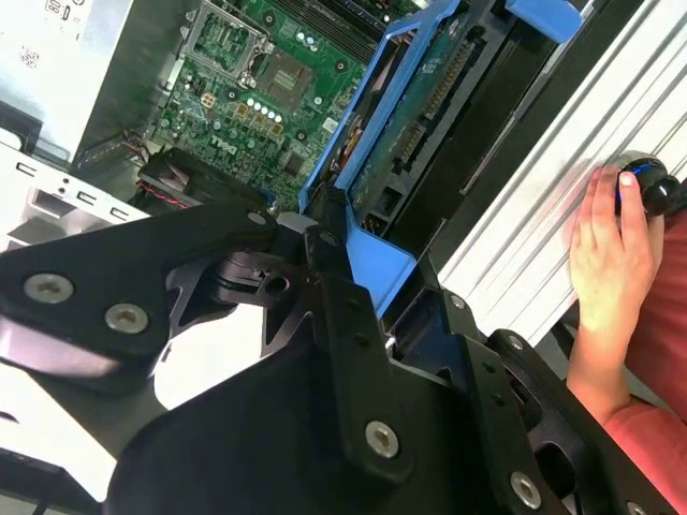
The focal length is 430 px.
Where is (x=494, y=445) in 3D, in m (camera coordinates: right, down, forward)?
(0.026, 0.033, 0.072)

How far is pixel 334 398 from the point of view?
66mm

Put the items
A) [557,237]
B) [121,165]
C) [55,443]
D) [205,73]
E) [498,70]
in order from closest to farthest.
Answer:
[55,443] → [498,70] → [121,165] → [205,73] → [557,237]

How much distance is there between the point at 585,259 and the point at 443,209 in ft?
1.470

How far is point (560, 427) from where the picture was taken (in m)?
0.097

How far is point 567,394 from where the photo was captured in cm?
10.7

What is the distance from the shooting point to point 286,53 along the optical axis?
38.8 centimetres

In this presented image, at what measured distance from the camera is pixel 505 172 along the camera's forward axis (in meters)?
0.290

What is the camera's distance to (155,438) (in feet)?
0.185

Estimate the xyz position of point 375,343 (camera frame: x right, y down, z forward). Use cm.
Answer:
(0.6, 1.7, 8.1)

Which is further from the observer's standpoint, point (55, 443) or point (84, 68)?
point (84, 68)

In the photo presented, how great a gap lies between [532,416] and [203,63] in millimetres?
393

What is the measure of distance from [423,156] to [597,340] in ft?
1.804

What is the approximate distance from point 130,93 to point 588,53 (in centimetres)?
31.9

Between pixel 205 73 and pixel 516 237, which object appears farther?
pixel 516 237

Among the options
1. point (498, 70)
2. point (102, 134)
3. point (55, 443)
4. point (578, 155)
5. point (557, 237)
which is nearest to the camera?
point (55, 443)

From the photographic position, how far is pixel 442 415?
3.25 inches

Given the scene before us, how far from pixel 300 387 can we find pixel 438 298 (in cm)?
6.2

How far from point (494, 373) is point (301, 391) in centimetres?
4.3

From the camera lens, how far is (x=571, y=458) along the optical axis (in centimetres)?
9.2

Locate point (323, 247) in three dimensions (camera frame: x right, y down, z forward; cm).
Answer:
(-0.5, -0.2, 11.0)

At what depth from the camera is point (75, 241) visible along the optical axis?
75 millimetres

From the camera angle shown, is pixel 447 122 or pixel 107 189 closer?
pixel 447 122
